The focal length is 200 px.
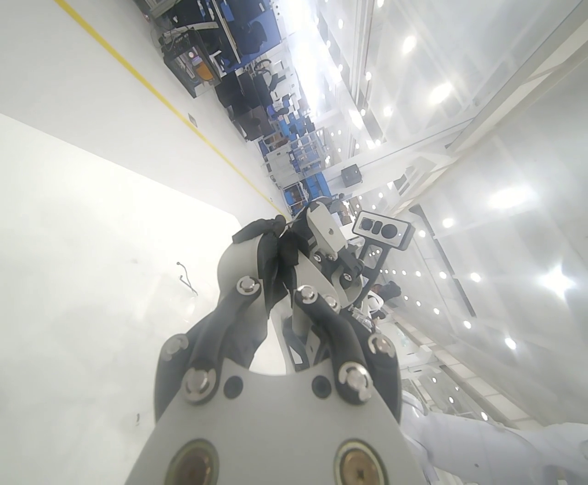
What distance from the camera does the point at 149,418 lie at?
0.26m

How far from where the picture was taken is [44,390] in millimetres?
189

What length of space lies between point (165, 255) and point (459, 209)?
32.060 ft

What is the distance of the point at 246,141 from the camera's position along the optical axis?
466.8 centimetres

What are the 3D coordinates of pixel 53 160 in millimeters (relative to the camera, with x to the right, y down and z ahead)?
(-306, -107, 272)

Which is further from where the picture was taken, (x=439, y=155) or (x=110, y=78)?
(x=439, y=155)

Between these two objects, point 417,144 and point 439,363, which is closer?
point 417,144

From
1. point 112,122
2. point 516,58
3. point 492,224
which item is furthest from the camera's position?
point 492,224

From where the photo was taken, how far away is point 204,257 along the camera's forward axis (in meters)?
0.50

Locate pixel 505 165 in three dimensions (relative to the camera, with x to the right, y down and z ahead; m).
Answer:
(6.138, -2.085, 5.649)

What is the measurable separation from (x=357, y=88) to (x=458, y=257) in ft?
25.36

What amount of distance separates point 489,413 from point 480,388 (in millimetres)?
822

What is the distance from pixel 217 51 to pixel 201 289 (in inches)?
131.13

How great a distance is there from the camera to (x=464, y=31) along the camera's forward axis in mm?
5249

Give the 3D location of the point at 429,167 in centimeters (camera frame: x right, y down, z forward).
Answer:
(494.4, -248.6, 690.9)

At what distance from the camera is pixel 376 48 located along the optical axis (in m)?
7.46

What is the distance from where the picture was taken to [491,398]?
26.912ft

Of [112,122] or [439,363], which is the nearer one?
[112,122]

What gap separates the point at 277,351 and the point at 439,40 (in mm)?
9191

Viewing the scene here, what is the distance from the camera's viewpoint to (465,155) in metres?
6.59

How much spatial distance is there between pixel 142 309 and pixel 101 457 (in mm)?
156

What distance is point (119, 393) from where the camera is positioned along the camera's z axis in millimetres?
241

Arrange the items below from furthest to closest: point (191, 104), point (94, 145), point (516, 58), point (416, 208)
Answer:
point (416, 208), point (516, 58), point (191, 104), point (94, 145)
